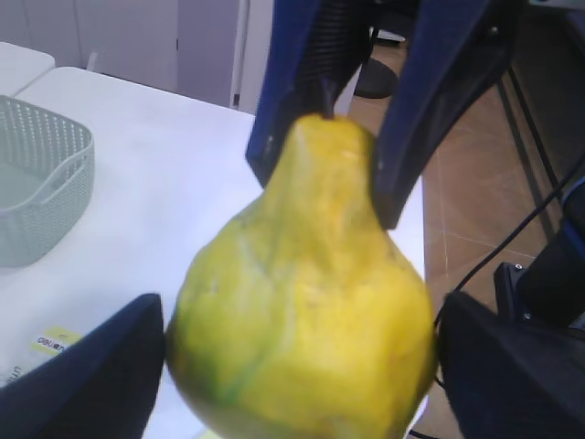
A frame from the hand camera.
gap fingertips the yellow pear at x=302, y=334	2.9 centimetres
